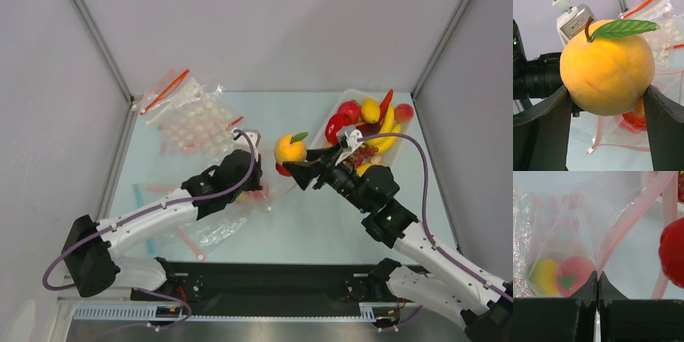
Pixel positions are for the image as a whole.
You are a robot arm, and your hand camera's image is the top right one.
Compute the depth of the spot at [636, 83] in camera coordinates.
12.2 centimetres

In this picture, how far from the camera is the peach at [606, 67]?
11.2 centimetres

I'd like to know how much farther the spot at [654, 119] is than the spot at [680, 164] from where the camera is.
3.6 centimetres

